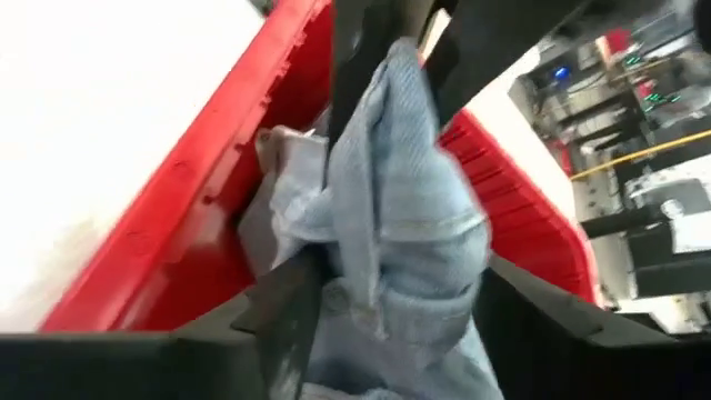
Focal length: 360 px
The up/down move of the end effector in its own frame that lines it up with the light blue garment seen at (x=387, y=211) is 1 inch up.
